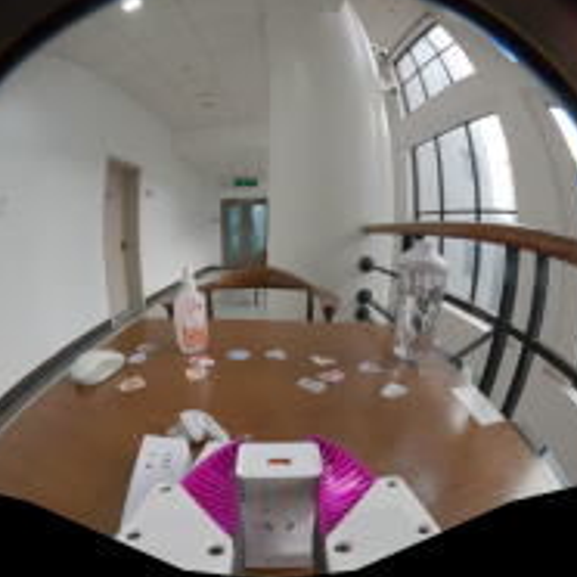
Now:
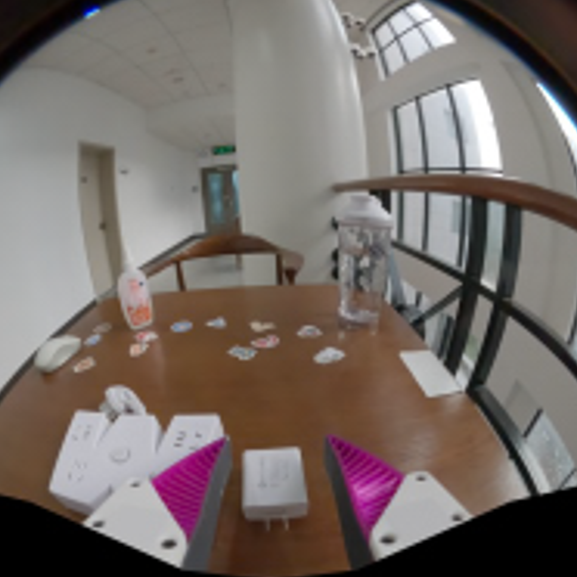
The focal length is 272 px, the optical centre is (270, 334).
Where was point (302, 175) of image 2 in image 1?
[333, 214]
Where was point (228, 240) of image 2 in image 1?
[261, 273]
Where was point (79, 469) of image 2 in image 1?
[164, 506]
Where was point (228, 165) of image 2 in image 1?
[248, 199]
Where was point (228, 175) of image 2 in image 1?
[247, 209]
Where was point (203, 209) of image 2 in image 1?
[221, 241]
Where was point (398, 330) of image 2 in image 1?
[444, 369]
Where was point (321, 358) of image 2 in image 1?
[387, 392]
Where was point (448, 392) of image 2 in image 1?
[497, 420]
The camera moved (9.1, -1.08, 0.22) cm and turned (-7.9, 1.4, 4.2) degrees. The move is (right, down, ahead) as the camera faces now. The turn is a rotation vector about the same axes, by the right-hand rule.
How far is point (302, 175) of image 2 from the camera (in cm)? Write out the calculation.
Same point in image 1: (333, 214)
Lens distortion: too large to triangulate
Depth: about 128.6 cm
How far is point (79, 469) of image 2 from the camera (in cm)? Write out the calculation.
Same point in image 1: (164, 506)
Lens distortion: too large to triangulate
Depth: about 16.1 cm
